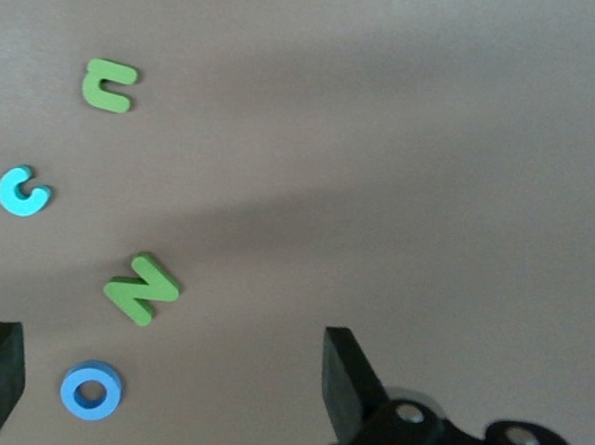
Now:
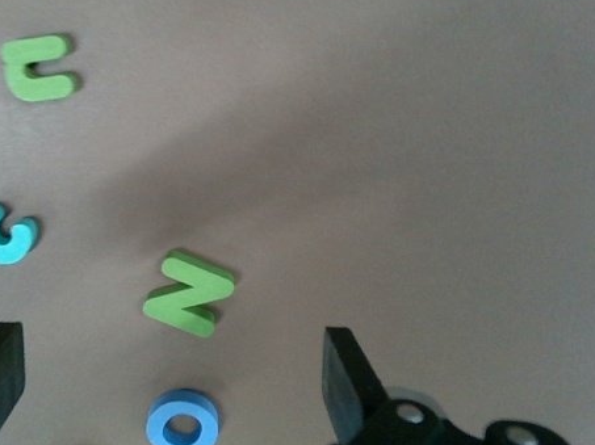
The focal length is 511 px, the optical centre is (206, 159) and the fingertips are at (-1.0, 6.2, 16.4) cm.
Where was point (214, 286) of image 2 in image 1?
[164, 290]
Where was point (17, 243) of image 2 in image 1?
[31, 202]
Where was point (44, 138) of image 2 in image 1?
[87, 133]
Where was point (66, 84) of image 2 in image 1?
[124, 104]
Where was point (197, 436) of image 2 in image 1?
[99, 403]
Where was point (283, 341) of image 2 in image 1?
[194, 349]
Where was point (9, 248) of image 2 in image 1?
[23, 204]
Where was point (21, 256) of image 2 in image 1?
[30, 213]
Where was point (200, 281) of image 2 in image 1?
[156, 282]
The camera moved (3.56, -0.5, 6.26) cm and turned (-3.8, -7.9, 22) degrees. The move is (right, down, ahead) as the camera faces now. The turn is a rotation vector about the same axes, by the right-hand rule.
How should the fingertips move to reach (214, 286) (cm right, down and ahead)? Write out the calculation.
Same point in image 1: (164, 290)
Lens distortion: small
With the camera's turn undone = (164, 290) rotated by (3.8, 7.9, -22) degrees = (278, 248)
Disparity in x = 278 - 214 = 64 px
Pixels from centre = 278 - 206 = 72 px
Depth = (focal length × move right - pixels from centre × move ahead) / disparity = (511 × 3.56 - 72 × 6.26) / 64 = (1819.16 - 450.72) / 64 = 1368.44 / 64 = 21.4 cm
Right of the camera = (x - centre x) × depth / focal length = (214 - 206) × 21.4 / 511 = 0.3 cm
Down from the camera = (y - centre y) × depth / focal length = (286 - 159) × 21.4 / 511 = 5.3 cm
Offset = (right, down, depth) - fingertips = (0.3, 5.3, 21.4) - (-1.0, 6.2, 16.4) = (1.3, -0.9, 5.0) cm
Is that point where the fingertips would close? no
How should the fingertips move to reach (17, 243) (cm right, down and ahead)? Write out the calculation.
Same point in image 1: (31, 202)
Lens distortion: small
With the camera's turn undone = (31, 202) rotated by (3.8, 7.9, -22) degrees = (127, 215)
Disparity in x = 127 - 17 = 110 px
Pixels from centre = 127 - 206 = -79 px
Depth = (focal length × move right - pixels from centre × move ahead) / disparity = (511 × 3.56 - (-79) × 6.26) / 110 = (1819.16 - (-494.54)) / 110 = 2313.7 / 110 = 21.0 cm
Right of the camera = (x - centre x) × depth / focal length = (17 - 206) × 21.0 / 511 = -7.8 cm
Down from the camera = (y - centre y) × depth / focal length = (243 - 159) × 21.0 / 511 = 3.5 cm
Offset = (right, down, depth) - fingertips = (-7.8, 3.5, 21.0) - (-1.0, 6.2, 16.4) = (-6.8, -2.7, 4.6) cm
Is that point where the fingertips would close? no
